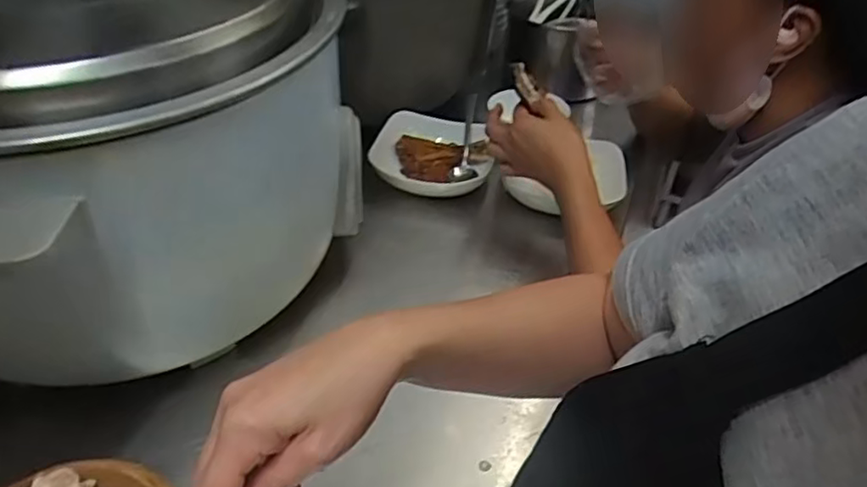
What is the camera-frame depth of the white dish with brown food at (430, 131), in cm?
82.3
